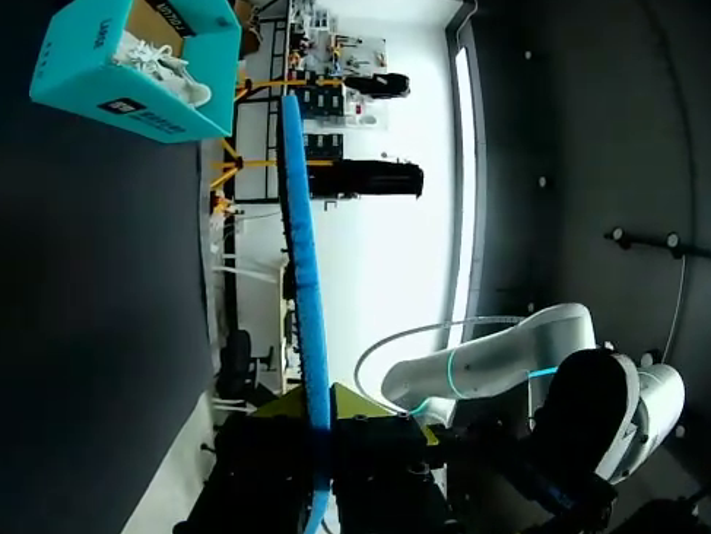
Are the camera and pixel (124, 353) separated by more than 20cm? Reply YES or NO.

YES

How distant is pixel (552, 101) from pixel (497, 45) in cm?

~93cm

Which sits in front relative to the camera, pixel (104, 336) or pixel (497, 45)?

Pixel (104, 336)

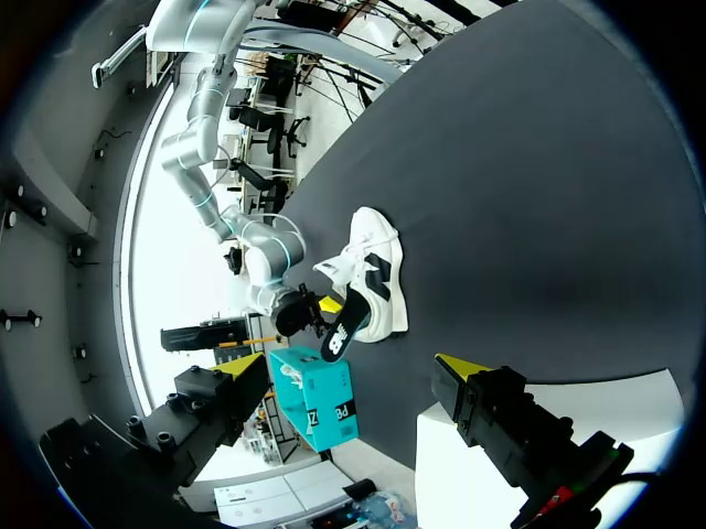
Are the camera and pixel (541, 213) separated by more than 10cm? Reply YES or NO.

YES

How distant is pixel (268, 151) from pixel (267, 86) in cm?

~207cm

Which sits in front relative to the camera, pixel (285, 456) or pixel (267, 86)?

Pixel (285, 456)

